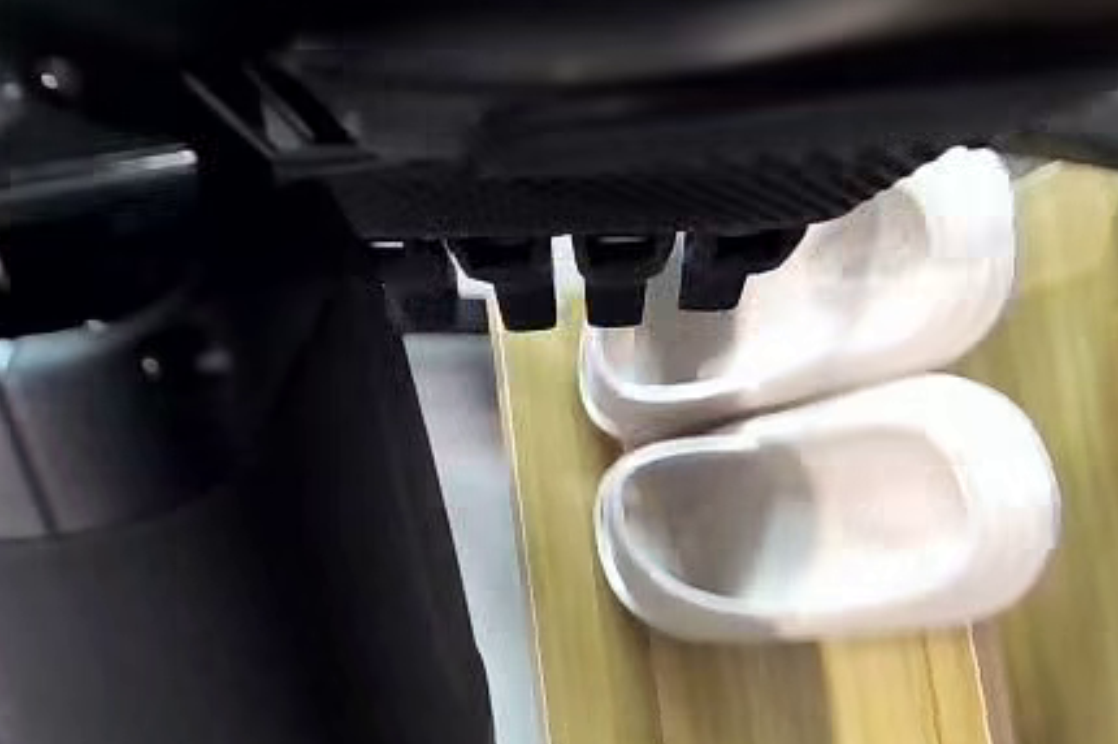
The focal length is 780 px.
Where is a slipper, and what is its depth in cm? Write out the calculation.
Position in the image: (778, 534)
Edges: (609, 583), (1051, 473)
Size in the image = sqrt((1051 - 609)**2 + (583 - 473)**2) = 455 px
Physical size ~ 16.2 cm
Distance = focal length * physical size / size in the image = 780 * 16.2 / 455 = 27.8 cm
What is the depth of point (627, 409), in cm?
31.5
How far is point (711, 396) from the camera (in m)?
0.299
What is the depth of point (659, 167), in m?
0.064
